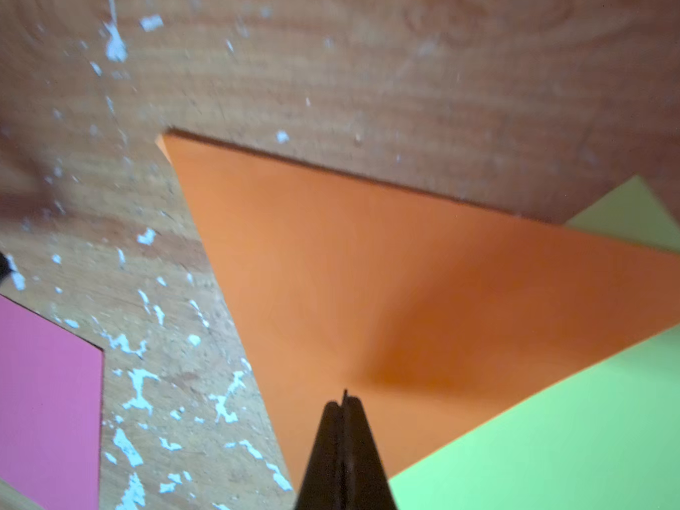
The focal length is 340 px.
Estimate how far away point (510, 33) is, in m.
0.100
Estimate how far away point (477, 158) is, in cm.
10.9
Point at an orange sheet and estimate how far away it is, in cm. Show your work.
Location: (418, 300)
Opposite edges: (401, 469), (465, 204)
Apparent size = √((465 − 401)² + (469 − 204)²) = 273 px
Real size ≈ 10.7 cm
Distance from the camera = focal length × real size ÷ apparent size = 340 × 10.7 ÷ 273 = 13.3 cm
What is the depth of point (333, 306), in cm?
13.5
